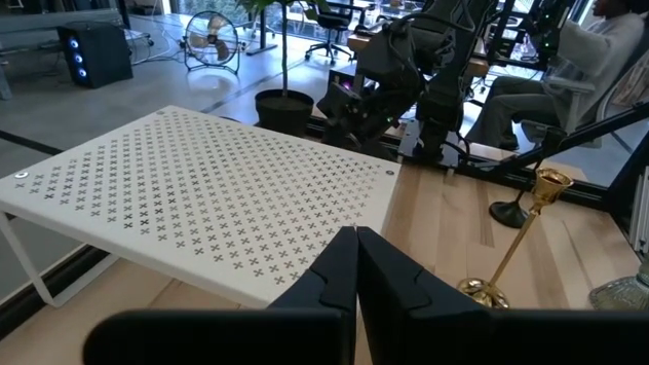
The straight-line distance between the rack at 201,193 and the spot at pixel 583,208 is 73.1 cm.
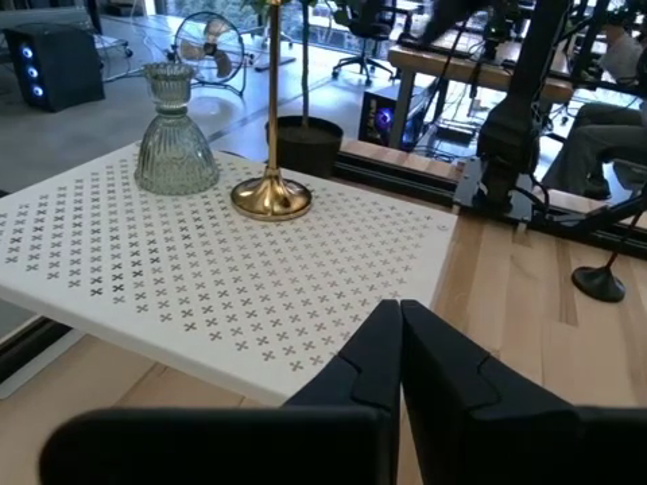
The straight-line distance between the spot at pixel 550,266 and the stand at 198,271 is 52.1 cm.
